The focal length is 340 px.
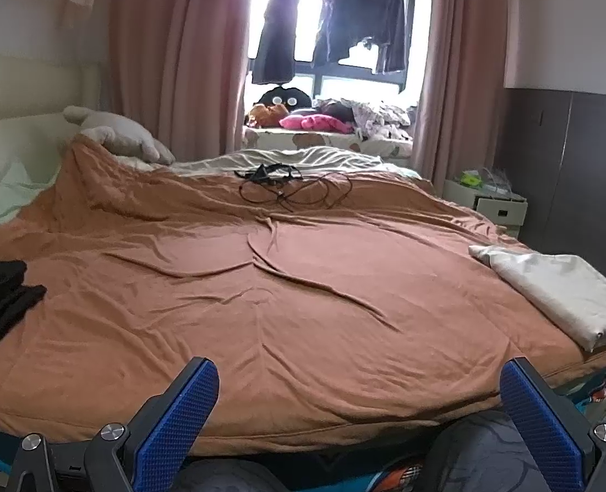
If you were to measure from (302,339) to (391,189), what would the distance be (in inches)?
35.75

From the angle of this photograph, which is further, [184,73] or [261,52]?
[261,52]

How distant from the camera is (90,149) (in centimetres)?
108.1

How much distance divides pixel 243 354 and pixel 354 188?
908 millimetres

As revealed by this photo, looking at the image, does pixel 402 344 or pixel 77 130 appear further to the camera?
pixel 77 130

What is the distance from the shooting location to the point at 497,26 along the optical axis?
1.767 metres

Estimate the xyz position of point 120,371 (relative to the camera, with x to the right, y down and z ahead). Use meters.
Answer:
(-0.263, 0.168, 0.404)

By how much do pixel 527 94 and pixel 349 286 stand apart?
84.58 inches

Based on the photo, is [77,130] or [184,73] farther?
[184,73]

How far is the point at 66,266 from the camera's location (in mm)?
710

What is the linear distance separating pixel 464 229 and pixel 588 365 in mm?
646

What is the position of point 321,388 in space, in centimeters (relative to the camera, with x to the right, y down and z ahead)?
(2.1, 18.6, 41.8)

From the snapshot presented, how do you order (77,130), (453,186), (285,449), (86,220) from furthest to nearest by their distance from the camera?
(453,186) > (77,130) > (86,220) > (285,449)

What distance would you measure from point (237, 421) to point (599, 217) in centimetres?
193.7

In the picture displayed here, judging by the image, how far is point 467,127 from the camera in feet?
6.667

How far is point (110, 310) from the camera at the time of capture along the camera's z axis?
534mm

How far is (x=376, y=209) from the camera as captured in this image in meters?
1.210

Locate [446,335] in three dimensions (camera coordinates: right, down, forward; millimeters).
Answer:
(242, 153, 527)

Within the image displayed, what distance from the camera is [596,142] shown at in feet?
4.204

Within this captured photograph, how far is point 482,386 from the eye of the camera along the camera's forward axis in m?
0.418

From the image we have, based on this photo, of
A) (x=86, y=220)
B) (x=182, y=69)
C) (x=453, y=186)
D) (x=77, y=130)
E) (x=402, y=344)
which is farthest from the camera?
(x=453, y=186)

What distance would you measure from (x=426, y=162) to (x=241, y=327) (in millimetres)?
1919

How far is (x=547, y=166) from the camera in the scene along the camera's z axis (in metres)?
1.681
